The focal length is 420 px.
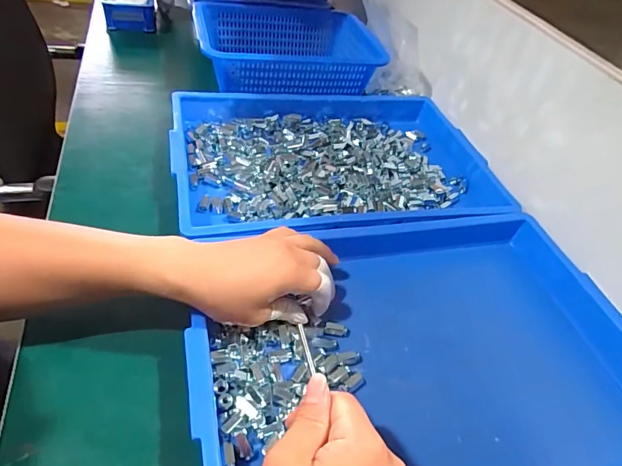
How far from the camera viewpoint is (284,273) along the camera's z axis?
352mm

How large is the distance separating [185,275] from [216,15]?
59.2cm

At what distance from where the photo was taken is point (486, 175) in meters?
0.602

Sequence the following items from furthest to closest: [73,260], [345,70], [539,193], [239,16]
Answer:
[239,16] > [345,70] > [539,193] > [73,260]

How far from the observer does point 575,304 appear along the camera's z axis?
465 millimetres

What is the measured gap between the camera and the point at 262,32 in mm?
802

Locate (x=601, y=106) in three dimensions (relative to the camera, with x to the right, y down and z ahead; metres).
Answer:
(0.320, -0.139, 0.460)

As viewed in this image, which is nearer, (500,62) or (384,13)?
(500,62)

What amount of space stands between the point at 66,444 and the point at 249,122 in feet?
1.528

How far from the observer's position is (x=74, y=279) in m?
0.318

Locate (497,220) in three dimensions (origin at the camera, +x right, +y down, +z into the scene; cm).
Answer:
(22.9, -1.5, 51.6)

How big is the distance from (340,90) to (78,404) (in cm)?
57.9

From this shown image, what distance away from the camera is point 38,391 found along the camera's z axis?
339 millimetres

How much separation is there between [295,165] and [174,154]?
15.3 cm

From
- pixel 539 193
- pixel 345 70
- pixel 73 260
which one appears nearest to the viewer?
pixel 73 260

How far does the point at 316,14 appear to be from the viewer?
0.798 metres

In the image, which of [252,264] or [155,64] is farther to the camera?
[155,64]

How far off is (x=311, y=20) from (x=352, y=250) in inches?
21.26

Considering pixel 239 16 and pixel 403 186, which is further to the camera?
pixel 239 16

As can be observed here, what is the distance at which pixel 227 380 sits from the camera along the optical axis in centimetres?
34.4

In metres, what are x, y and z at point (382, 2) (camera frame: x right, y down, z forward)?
(0.123, -0.397, 0.722)

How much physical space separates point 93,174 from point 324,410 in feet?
1.410

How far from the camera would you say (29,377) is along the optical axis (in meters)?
0.344
